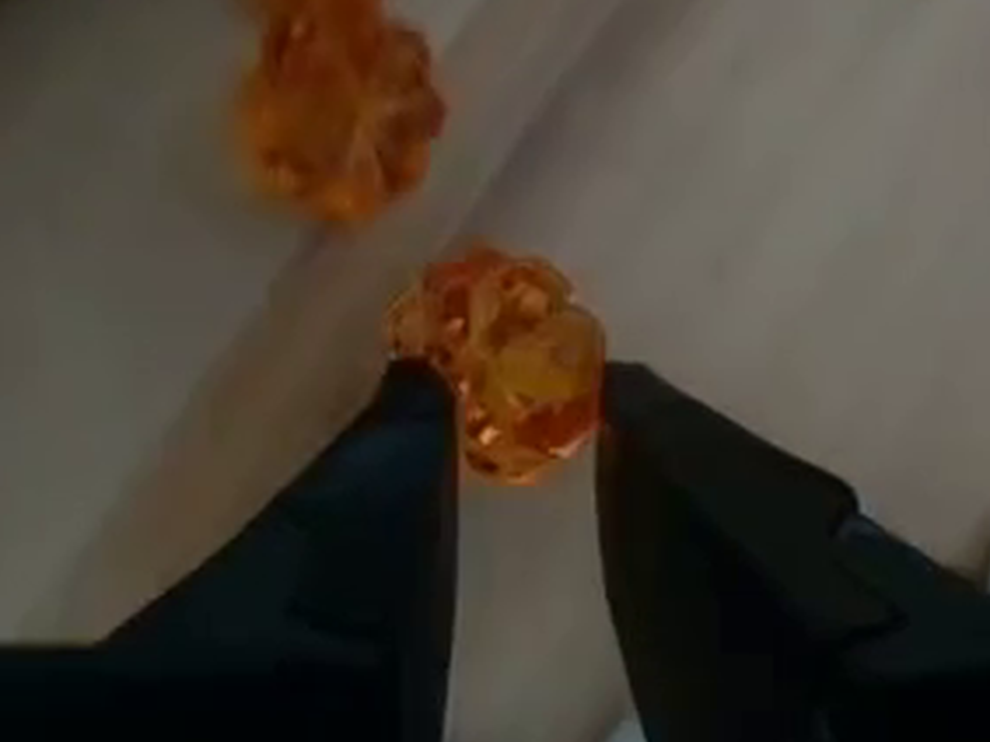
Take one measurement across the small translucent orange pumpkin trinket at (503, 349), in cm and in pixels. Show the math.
True size ≈ 2.2 cm
Edges: (448, 265), (571, 452)
Apparent size = √((571 - 448)² + (452 - 265)²) = 224 px
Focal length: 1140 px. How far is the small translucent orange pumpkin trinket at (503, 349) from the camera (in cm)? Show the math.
Depth = focal length · true size / apparent size = 1140 · 2.2 / 224 = 11.2 cm
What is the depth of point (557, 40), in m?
0.134
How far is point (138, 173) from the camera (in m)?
0.125
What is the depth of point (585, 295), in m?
0.134
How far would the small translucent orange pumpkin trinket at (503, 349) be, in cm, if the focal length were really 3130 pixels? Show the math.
Depth = focal length · true size / apparent size = 3130 · 2.2 / 224 = 30.7 cm
